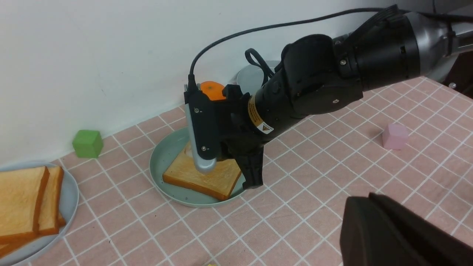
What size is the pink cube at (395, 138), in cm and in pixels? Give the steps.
Actual span ≈ 4.8 cm
Edges: (395, 123), (395, 149)
Span in pixels = 149 − 123 = 26 px
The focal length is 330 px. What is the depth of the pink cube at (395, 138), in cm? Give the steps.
Depth = focal length × actual span ÷ span in pixels = 330 × 4.8 ÷ 26 = 60.9 cm
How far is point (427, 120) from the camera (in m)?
0.707
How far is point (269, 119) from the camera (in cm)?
36.6
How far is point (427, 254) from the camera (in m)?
0.086
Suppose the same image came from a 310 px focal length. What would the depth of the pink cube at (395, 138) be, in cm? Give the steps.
Depth = focal length × actual span ÷ span in pixels = 310 × 4.8 ÷ 26 = 57.2 cm
